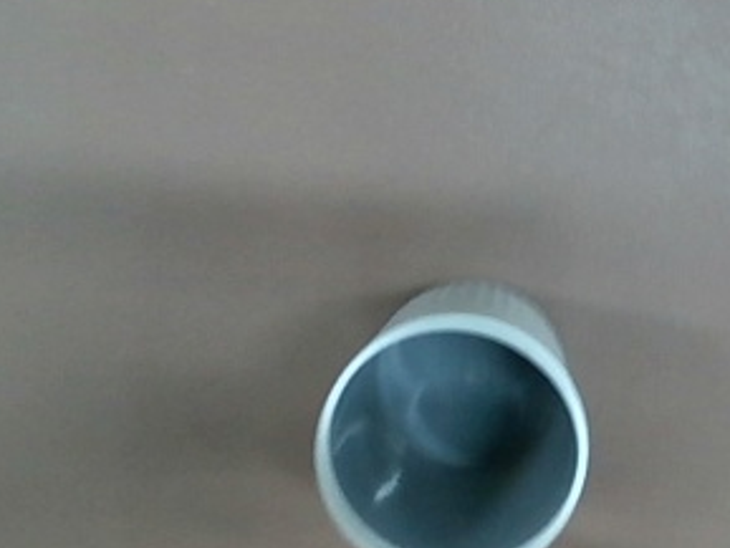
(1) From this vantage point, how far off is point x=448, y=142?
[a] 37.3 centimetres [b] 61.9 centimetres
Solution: [a] 37.3 centimetres
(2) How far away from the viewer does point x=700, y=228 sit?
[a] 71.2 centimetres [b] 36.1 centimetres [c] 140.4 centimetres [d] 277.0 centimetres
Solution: [b] 36.1 centimetres
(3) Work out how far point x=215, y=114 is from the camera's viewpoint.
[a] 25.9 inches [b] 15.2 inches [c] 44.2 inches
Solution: [b] 15.2 inches
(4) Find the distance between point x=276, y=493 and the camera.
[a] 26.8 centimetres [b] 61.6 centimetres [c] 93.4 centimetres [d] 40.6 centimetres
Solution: [d] 40.6 centimetres
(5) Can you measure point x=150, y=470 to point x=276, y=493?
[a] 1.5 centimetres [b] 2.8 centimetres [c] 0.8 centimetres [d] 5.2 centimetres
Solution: [d] 5.2 centimetres
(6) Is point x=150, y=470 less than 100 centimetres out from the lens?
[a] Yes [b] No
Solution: [a] Yes
